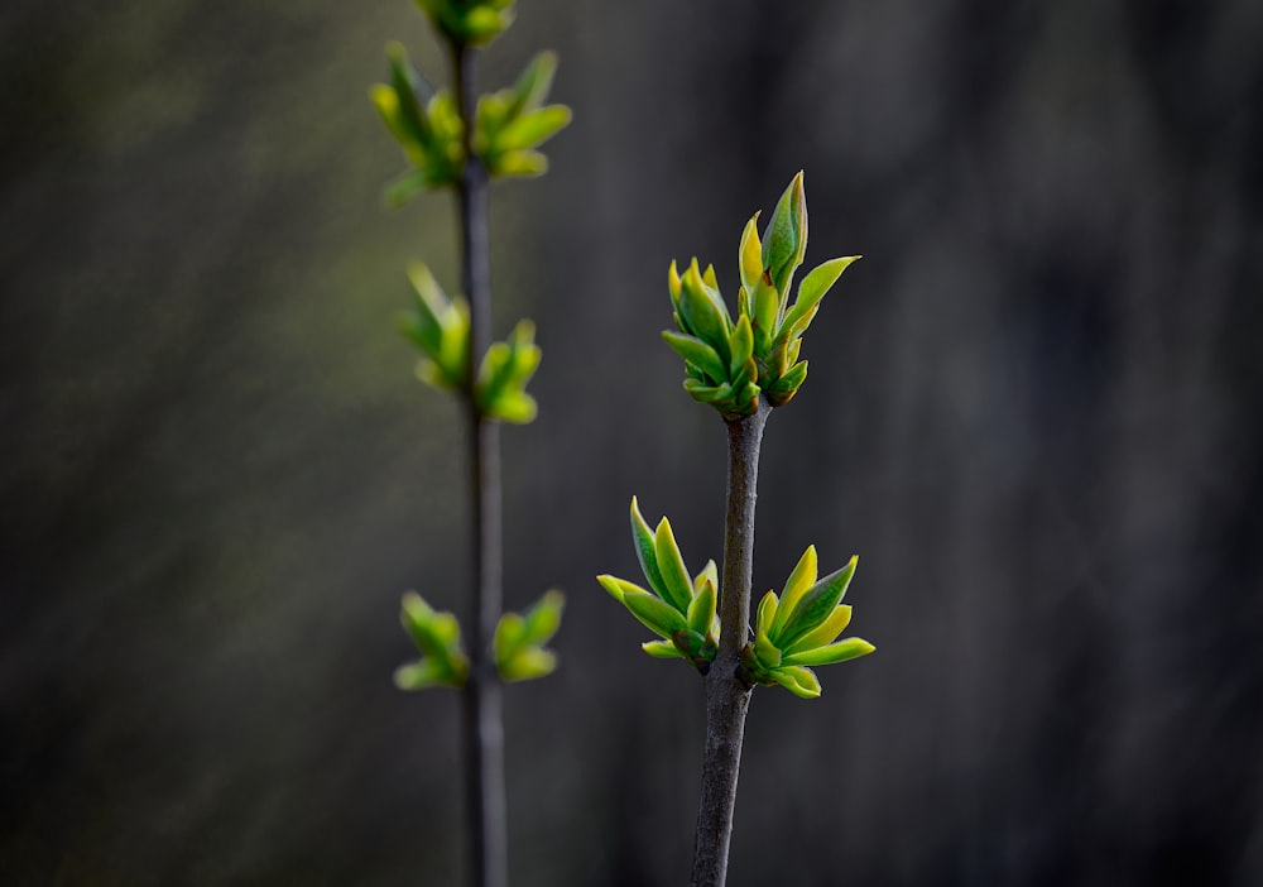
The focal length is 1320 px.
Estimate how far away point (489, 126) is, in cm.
17.8
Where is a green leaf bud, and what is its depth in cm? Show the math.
Position in the image: (786, 239)
Edge pixels: (778, 316), (800, 171)
Apparent size = √((800 − 778)² + (316 − 171)²) = 147 px
Physical size ≈ 1.5 cm
Distance from the camera = focal length × physical size / apparent size = 1320 × 1.5 / 147 = 13.5 cm
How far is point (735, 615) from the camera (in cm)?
13.5
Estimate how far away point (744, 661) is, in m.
0.136
